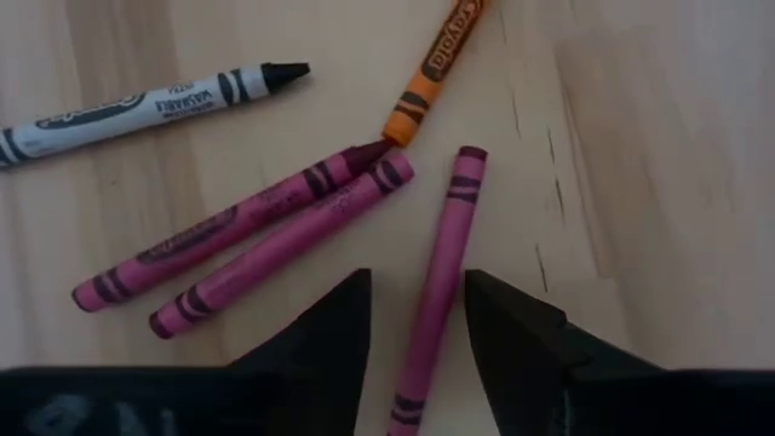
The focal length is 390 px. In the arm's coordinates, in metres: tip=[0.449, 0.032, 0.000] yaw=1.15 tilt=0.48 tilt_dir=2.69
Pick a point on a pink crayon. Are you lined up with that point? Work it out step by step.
Pink crayon: pixel (438, 267)
Where the gripper would land: (426, 290)
Error right in the image ≈ 0.003 m
Error up in the image ≈ 0.007 m
Image right, in the arm's axes = (cos(yaw), sin(yaw)) = (cos(1.15), sin(1.15)) = (0.408, 0.913)
Image up, in the arm's axes = (-sin(yaw), cos(yaw)) = (-0.913, 0.408)
Move = error right × image right + error up × image up = 0.003 × (0.408, 0.913) + 0.007 × (-0.913, 0.408) = (-0.005, 0.006) m
New position = tip + move = (0.449, 0.032) + (-0.005, 0.006) = (0.444, 0.038) m
Length of the move = √((-0.005)² + 0.006²) = 0.008 m
Lined up (within 0.02 m)? 0.008 < 0.02, so yes
